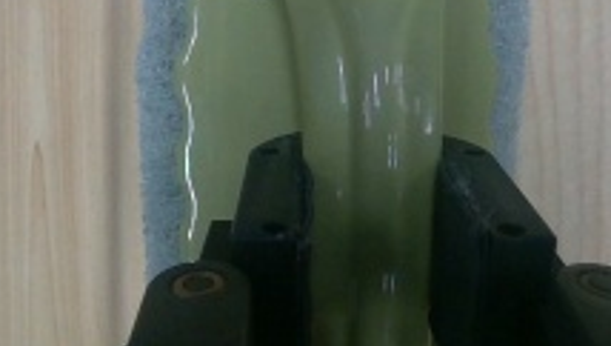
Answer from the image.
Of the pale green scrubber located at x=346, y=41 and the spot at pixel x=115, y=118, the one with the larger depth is the spot at pixel x=115, y=118.
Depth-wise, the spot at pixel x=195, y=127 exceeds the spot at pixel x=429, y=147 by 22 millimetres.
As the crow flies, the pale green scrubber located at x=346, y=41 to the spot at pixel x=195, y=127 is 37 millimetres.
